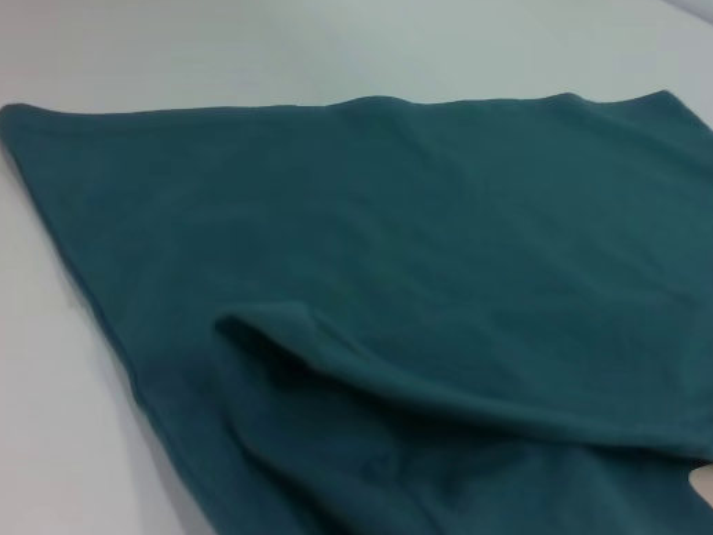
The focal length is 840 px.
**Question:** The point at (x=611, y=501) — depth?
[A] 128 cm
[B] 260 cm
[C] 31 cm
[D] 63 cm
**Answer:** C

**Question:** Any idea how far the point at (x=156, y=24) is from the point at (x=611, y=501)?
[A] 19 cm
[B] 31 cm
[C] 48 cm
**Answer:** C

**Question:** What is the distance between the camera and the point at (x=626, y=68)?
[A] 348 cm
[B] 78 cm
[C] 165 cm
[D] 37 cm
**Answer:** B

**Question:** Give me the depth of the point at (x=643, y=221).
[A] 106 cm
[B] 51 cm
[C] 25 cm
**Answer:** B

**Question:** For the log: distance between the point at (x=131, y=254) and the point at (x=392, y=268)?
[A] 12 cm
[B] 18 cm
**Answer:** A

